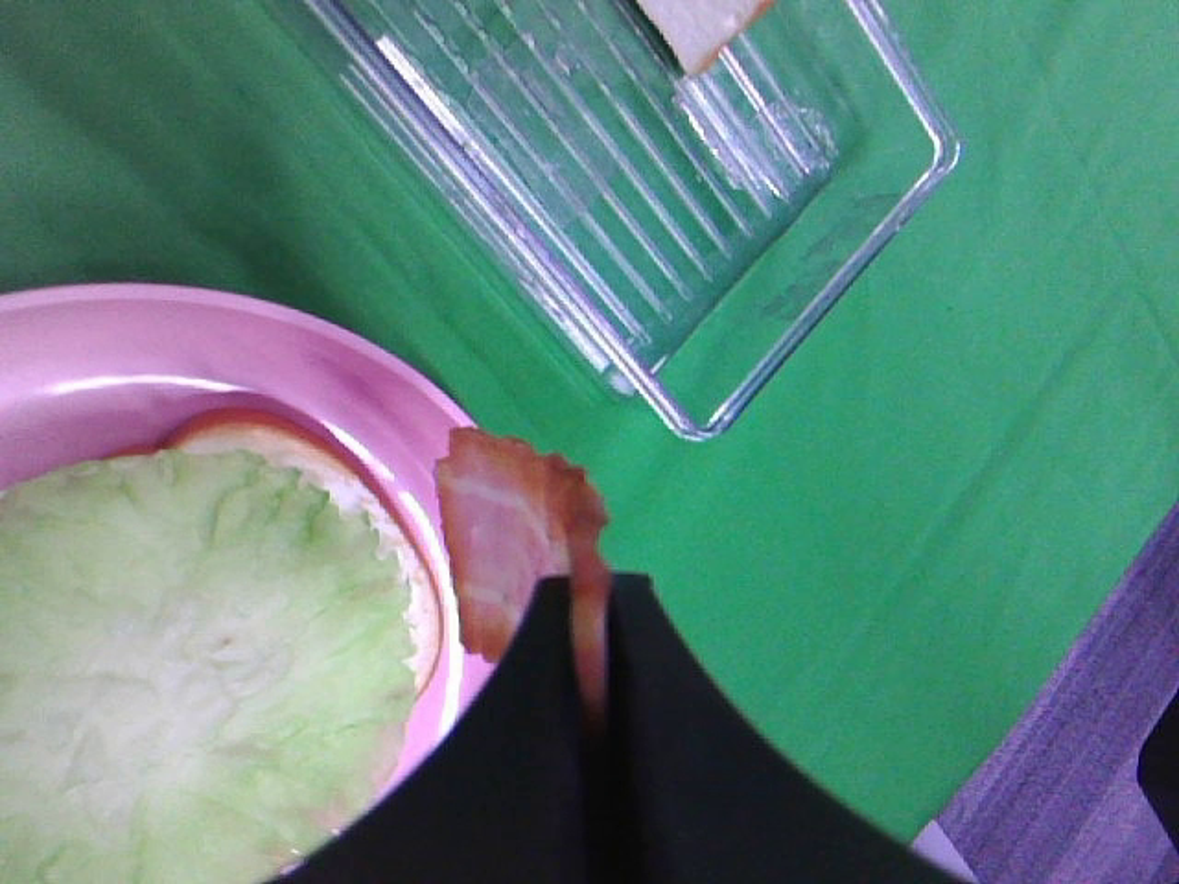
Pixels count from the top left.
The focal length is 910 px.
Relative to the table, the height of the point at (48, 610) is 1.1 in.
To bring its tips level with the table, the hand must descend 6.0 in.
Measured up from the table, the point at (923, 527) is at 0.0 in.
